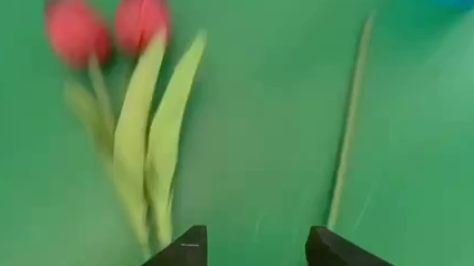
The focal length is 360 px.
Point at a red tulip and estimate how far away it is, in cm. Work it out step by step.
Position in the image: (77, 29)
Opposite edges: (49, 36), (104, 23)
Apparent size = √((104 − 49)² + (36 − 23)²) = 57 px
Physical size ≈ 3.1 cm
Depth = focal length × physical size ÷ apparent size = 360 × 3.1 ÷ 57 = 19.6 cm
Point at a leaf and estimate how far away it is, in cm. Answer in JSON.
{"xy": [163, 136], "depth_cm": 22.2}
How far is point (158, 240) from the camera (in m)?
0.217
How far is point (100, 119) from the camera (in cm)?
22.4
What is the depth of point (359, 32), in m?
0.247
